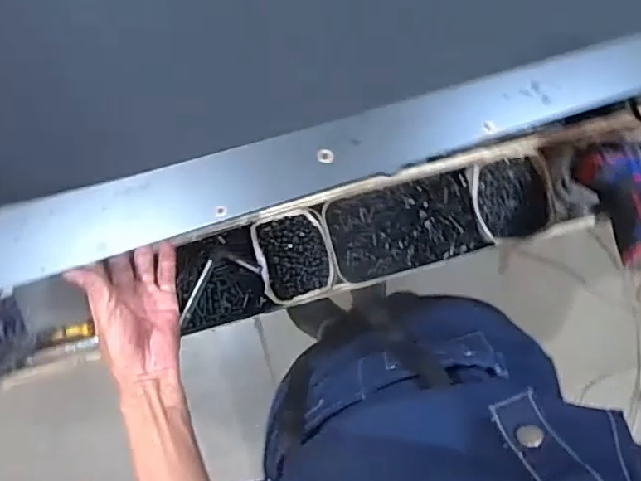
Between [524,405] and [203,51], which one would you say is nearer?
[524,405]

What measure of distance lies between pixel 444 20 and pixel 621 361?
1.109 metres

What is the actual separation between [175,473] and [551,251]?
113.8 centimetres

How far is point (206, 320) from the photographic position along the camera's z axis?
83.6 cm

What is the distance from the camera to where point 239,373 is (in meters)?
1.484

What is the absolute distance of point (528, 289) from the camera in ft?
4.721

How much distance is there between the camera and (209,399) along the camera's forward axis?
4.921 ft

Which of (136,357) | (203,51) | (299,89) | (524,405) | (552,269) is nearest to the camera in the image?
(524,405)

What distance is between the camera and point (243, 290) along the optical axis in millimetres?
831

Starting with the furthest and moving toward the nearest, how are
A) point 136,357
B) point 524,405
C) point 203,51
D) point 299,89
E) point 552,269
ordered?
1. point 552,269
2. point 299,89
3. point 203,51
4. point 136,357
5. point 524,405

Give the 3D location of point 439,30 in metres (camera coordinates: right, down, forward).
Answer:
(0.152, -0.268, 0.736)

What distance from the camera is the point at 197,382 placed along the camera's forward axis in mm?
1500

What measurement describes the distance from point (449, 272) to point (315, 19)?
34.16 inches

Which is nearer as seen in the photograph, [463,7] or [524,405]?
[524,405]

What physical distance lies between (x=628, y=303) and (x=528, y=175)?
806mm

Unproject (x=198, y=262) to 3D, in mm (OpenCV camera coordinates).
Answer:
(-175, 32, 831)

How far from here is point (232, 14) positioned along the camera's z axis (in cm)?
69.9

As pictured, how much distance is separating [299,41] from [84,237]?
378 millimetres

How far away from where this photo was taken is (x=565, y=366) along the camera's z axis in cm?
145.4

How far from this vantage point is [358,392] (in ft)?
1.754

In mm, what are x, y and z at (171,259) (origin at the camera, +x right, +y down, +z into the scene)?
(-156, 20, 602)

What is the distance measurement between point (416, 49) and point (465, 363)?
42.5 centimetres

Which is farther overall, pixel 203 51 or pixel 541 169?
pixel 541 169
